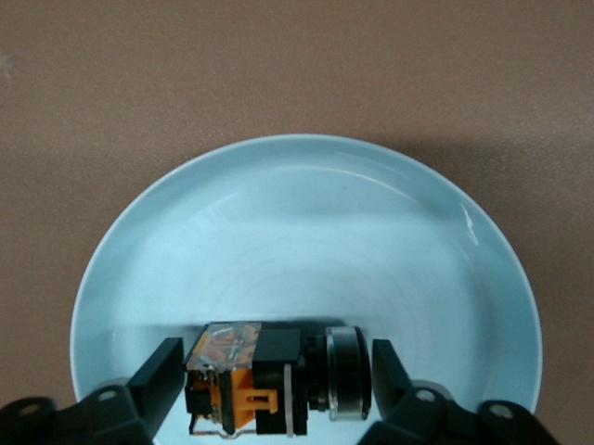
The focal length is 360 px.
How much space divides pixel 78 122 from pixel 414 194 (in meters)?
0.139

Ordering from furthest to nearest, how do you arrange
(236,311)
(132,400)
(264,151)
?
(236,311), (264,151), (132,400)

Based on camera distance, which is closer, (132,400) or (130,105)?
(132,400)

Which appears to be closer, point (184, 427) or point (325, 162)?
point (325, 162)

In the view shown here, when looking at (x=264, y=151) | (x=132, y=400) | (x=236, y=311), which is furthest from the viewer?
(x=236, y=311)

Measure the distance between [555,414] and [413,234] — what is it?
0.363 feet

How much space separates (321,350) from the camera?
13.6 cm

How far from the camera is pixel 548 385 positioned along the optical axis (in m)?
0.160

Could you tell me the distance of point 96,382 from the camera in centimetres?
14.9

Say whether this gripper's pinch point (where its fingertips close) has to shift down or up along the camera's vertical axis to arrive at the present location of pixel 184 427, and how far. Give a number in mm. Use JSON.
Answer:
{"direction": "down", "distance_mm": 29}

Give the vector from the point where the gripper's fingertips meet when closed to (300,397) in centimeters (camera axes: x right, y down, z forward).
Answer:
(1.0, -0.2, -3.7)

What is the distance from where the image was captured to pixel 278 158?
5.30 inches

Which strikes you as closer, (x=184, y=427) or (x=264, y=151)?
(x=264, y=151)

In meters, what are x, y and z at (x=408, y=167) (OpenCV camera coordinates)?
(0.039, -0.021, 0.129)

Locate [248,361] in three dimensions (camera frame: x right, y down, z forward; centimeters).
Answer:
(-1.8, 4.8, 12.8)

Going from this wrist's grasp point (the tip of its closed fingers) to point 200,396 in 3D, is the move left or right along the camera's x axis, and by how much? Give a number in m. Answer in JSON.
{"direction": "left", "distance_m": 0.025}

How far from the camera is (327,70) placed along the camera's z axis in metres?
0.141

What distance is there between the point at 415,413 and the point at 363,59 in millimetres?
125

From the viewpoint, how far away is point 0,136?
149 millimetres

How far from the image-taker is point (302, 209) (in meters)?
0.144

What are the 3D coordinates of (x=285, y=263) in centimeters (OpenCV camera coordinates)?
(-0.6, 1.5, 14.7)

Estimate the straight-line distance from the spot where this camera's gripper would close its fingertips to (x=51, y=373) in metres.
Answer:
0.105

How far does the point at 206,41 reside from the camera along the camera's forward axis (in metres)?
0.141

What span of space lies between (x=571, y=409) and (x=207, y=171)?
190mm

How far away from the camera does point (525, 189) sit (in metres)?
0.147

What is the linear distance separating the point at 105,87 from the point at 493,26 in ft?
0.508

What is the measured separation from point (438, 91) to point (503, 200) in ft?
0.172
